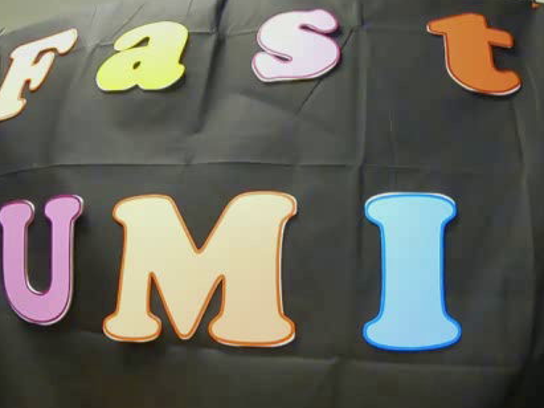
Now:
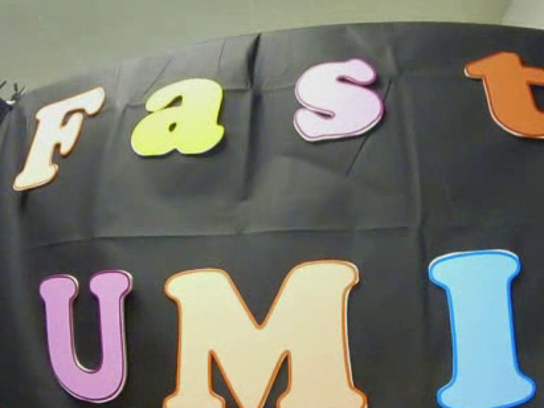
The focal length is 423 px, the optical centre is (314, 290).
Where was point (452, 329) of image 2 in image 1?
[382, 265]
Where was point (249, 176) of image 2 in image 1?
[204, 112]
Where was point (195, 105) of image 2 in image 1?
[160, 45]
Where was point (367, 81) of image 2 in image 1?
[328, 30]
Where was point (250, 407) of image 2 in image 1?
[184, 329]
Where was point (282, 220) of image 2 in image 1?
[230, 153]
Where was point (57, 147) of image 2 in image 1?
[27, 83]
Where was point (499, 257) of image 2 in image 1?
[436, 200]
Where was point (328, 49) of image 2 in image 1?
[296, 0]
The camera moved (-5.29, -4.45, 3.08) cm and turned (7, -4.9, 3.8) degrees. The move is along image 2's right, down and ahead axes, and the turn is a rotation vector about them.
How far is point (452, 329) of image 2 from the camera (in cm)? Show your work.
In image 1: (382, 265)
Lens distortion: too large to triangulate
Depth ≈ 66.7 cm
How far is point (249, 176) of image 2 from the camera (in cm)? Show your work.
In image 1: (204, 112)
Lens distortion: too large to triangulate
Depth ≈ 81.9 cm
